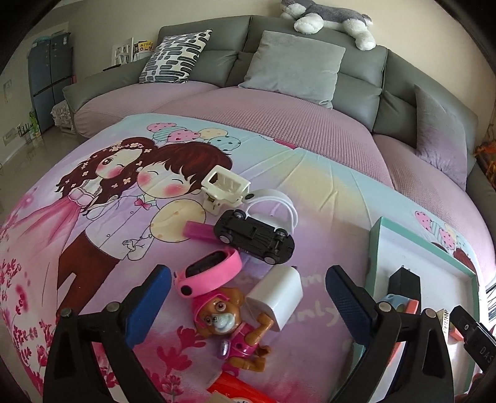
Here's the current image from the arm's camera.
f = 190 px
The black toy car — real length? (Unit: inches) Digits only.
=> 3.0
Say the depth of the pink cover at (x=407, y=164). (Unit: inches) Digits only.
=> 17.5
In this picture, how far from the camera is the small figurine at (x=216, y=309)? (Unit: inches) Digits only.
=> 4.9
